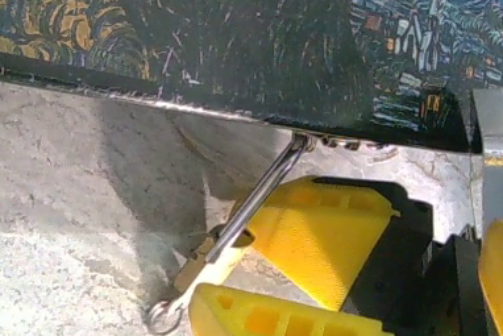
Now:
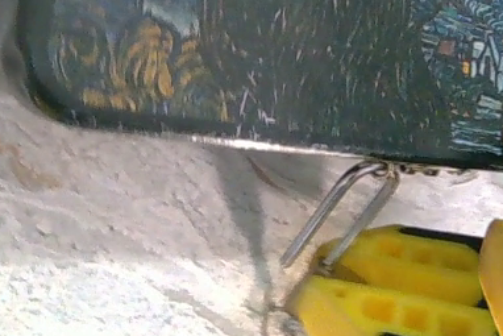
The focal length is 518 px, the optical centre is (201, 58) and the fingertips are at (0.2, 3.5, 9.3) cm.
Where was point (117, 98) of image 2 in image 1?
[29, 46]
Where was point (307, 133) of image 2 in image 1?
[231, 98]
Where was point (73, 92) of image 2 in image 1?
out of view
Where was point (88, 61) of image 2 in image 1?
out of view
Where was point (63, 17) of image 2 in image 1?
out of view
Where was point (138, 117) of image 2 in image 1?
[52, 70]
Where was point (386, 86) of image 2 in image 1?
[313, 56]
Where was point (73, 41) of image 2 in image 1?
out of view
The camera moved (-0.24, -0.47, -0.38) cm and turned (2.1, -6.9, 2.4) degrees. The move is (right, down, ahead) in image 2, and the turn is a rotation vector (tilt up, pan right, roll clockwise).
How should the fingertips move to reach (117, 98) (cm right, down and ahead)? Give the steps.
Match in image 1: (29, 46)
Lens distortion: small
Without the rotation = (29, 46) rotated by (-2.1, 6.9, -2.4) degrees = (96, 71)
Disparity in y = 71 - 98 = -27 px
Pixels from centre = 71 - 58 = 13 px
Depth = (focal length × move down - pixels from centre × move ahead) / disparity = (518 × (-0.47) - 13 × (-0.38)) / (-27) = (-243.46 - (-4.94)) / (-27) = -238.52 / (-27) = 8.8 cm
Right of the camera = (x - centre x) × depth / focal length = (117 - 201) × 8.8 / 518 = -1.4 cm
Down from the camera = (y - centre y) × depth / focal length = (98 - 58) × 8.8 / 518 = 0.7 cm
Offset = (right, down, depth) - fingertips = (-1.4, 0.7, 8.8) - (0.2, 3.5, 9.3) = (-1.6, -2.8, -0.5) cm
Is that point where the fingertips would close? no
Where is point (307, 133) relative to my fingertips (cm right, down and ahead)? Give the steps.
Match in image 1: (231, 98)
Lens distortion: small
Without the rotation = (231, 98) rotated by (-2.1, 6.9, -2.4) degrees = (297, 115)
Disparity in y = 115 - 133 = -18 px
Pixels from centre = 115 - 58 = 57 px
Depth = (focal length × move down - pixels from centre × move ahead) / disparity = (518 × (-0.47) - 57 × (-0.38)) / (-18) = (-243.46 - (-21.66)) / (-18) = -221.8 / (-18) = 12.3 cm
Right of the camera = (x - centre x) × depth / focal length = (307 - 201) × 12.3 / 518 = 2.5 cm
Down from the camera = (y - centre y) × depth / focal length = (133 - 58) × 12.3 / 518 = 1.8 cm
Offset = (right, down, depth) - fingertips = (2.5, 1.8, 12.3) - (0.2, 3.5, 9.3) = (2.3, -1.7, 3.0) cm
Is that point where the fingertips would close? no
